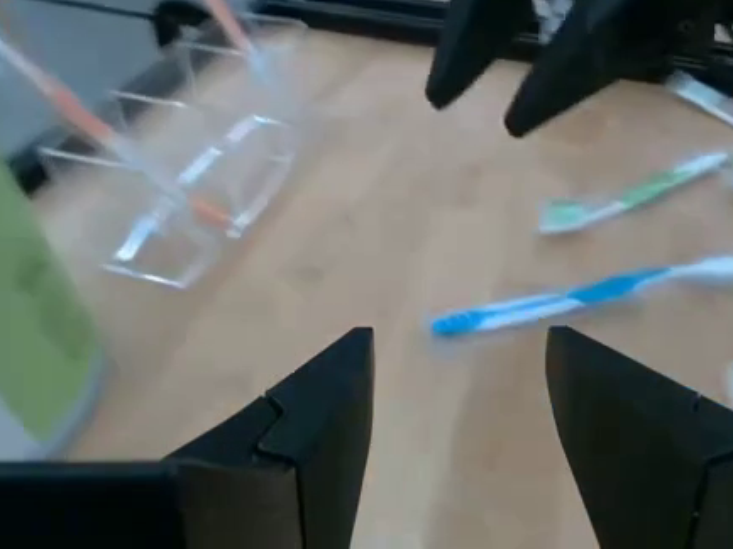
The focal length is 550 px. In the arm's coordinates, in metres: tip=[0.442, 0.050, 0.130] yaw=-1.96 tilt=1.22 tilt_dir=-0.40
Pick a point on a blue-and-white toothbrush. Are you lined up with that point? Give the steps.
Blue-and-white toothbrush: pixel (716, 270)
Spot straight below the gripper: below the picture
Gap right in the picture ≈ 0.165 m
Gap up in the picture ≈ 0.153 m
Picture right, in the arm's axes = (cos(yaw), sin(yaw)) = (cos(-1.96), sin(-1.96)) = (-0.379, -0.925)
Picture up, in the arm's axes = (-sin(yaw), cos(yaw)) = (0.925, -0.379)
Move = gap right × picture right + gap up × picture up = 0.165 × (-0.379, -0.925) + 0.153 × (0.925, -0.379) = (0.079, -0.211) m
New position = tip + move = (0.442, 0.050) + (0.079, -0.211) = (0.521, -0.161) m
Distance to move = √(0.079² + (-0.211)²) = 0.225 m
Lined up (within 0.02 m)? 0.225 ≥ 0.02, so no
